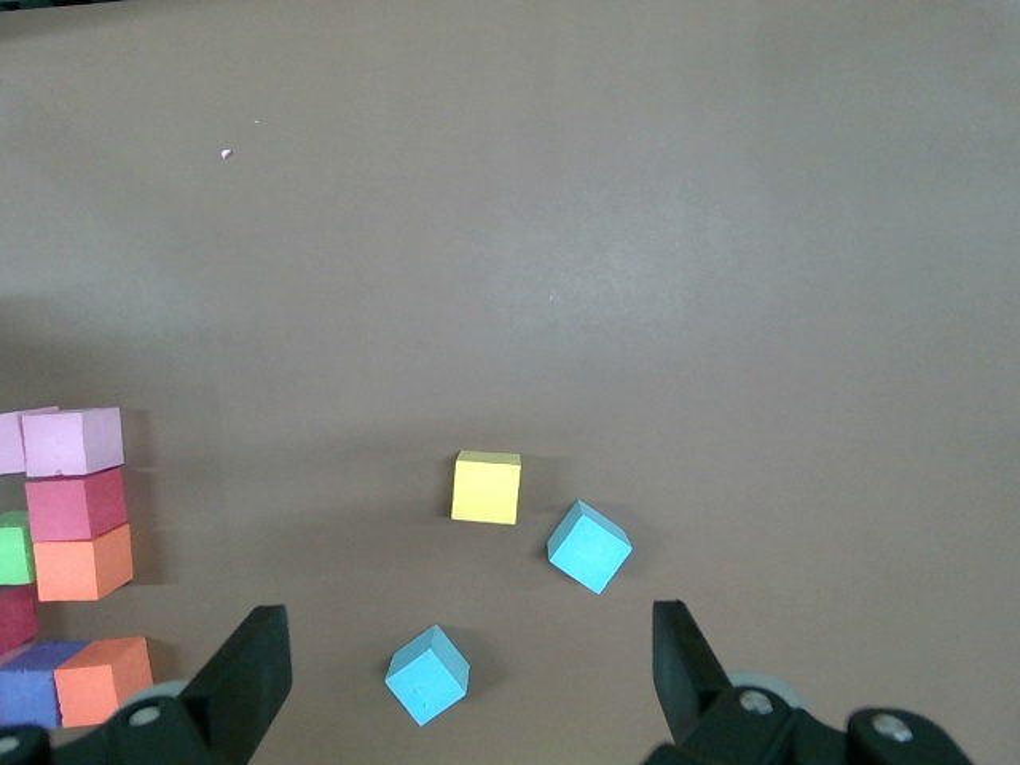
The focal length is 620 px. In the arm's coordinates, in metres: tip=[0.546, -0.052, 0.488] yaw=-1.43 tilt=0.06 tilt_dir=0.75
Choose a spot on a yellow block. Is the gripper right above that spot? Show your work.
Yellow block: pixel (486, 477)
Where the gripper would land: (514, 409)
Gap right in the picture: about -0.027 m
Gap up in the picture: about -0.059 m
Picture right, in the arm's axes = (cos(yaw), sin(yaw)) = (cos(-1.43), sin(-1.43)) = (0.140, -0.990)
Picture up, in the arm's axes = (-sin(yaw), cos(yaw)) = (0.990, 0.140)
Move = gap right * picture right + gap up * picture up = -0.027 * (0.140, -0.990) + (-0.059) * (0.990, 0.140) = (-0.062, 0.018) m
New position = tip + move = (0.546, -0.052) + (-0.062, 0.018) = (0.484, -0.034) m
Distance to move = sqrt((-0.062)^2 + 0.018^2) = 0.065 m
Lined up (within 0.02 m)? 0.065 >= 0.02, so no
